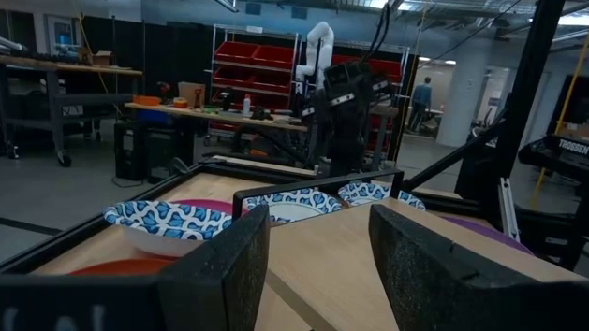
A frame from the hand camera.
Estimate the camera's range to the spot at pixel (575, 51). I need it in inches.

Approx. 160.2 inches.

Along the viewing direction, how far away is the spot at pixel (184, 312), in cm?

Approx. 4.1 centimeters.

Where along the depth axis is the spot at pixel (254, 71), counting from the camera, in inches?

Approx. 162.9 inches.

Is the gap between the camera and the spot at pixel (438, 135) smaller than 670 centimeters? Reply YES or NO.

YES.

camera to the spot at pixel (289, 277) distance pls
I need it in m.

Approx. 0.176 meters.

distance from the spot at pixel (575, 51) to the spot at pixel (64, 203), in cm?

Approx. 615.8 centimeters.

